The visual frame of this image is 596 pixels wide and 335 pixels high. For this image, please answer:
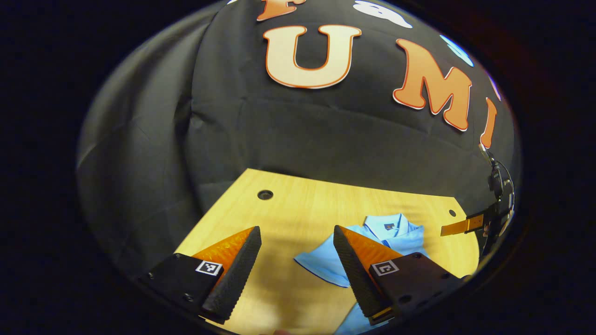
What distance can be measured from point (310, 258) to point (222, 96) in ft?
2.07

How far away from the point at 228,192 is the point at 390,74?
0.69 meters

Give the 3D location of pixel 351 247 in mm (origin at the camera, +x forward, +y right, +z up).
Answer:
(105, 46, -73)

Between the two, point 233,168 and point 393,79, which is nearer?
point 393,79

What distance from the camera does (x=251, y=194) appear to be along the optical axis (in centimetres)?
49.4

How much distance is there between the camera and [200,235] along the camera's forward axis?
0.997 ft

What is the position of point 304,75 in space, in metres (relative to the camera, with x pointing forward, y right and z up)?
(0.362, 0.023, 0.327)

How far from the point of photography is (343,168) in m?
0.52

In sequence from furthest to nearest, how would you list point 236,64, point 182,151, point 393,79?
point 182,151 > point 236,64 > point 393,79

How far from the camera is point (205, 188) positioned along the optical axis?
0.60 m

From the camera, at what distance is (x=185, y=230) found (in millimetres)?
516

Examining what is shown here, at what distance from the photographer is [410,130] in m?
0.37

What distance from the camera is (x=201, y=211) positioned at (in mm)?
615

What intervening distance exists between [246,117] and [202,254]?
0.51 m

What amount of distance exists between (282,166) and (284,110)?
9.46 inches

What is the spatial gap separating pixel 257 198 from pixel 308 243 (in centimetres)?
24.0

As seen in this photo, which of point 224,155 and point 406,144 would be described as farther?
point 224,155

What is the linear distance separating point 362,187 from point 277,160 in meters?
0.36

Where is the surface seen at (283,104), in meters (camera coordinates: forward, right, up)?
(0.434, -0.044, 0.244)

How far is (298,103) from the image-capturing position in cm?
42.3

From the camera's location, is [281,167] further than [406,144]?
Yes

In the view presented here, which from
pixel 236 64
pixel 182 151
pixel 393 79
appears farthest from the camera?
pixel 182 151

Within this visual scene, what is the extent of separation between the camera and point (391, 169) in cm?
46.9
